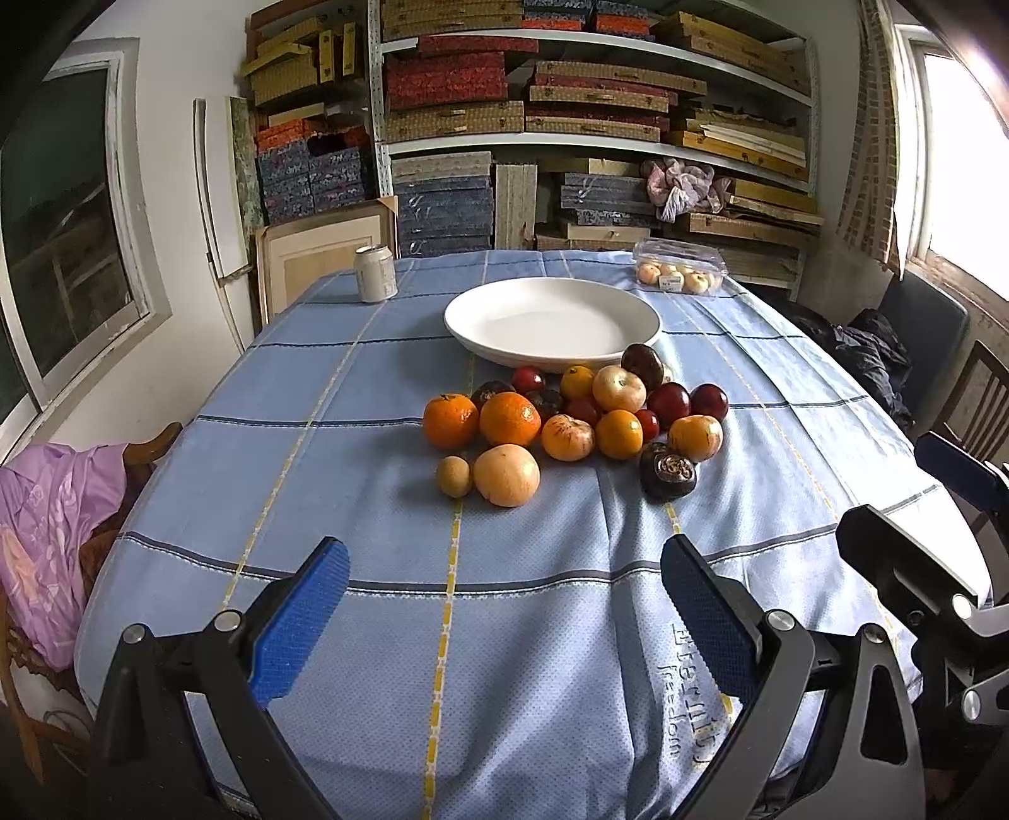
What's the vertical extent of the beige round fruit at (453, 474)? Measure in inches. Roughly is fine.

I'd say 1 in.

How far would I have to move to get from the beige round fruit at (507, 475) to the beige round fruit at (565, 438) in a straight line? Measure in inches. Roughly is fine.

Estimated: 2 in.

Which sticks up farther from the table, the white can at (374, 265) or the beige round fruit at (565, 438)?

The white can is taller.

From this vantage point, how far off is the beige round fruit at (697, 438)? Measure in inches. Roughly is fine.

It's roughly 11 in from the lens.

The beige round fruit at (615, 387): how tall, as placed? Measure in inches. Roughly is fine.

Its top is 2 in up.

